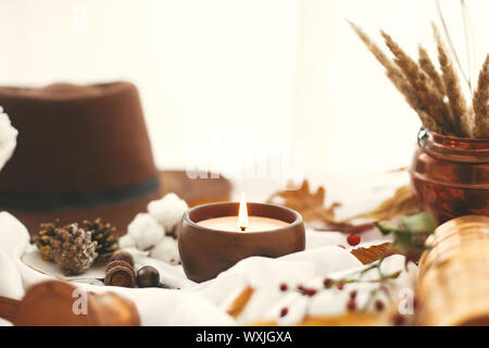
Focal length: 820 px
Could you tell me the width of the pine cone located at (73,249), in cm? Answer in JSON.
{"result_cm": 3.5}

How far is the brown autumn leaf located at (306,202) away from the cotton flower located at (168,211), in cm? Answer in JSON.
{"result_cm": 17.6}

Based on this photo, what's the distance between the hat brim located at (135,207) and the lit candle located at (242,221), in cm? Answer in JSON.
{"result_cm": 28.1}

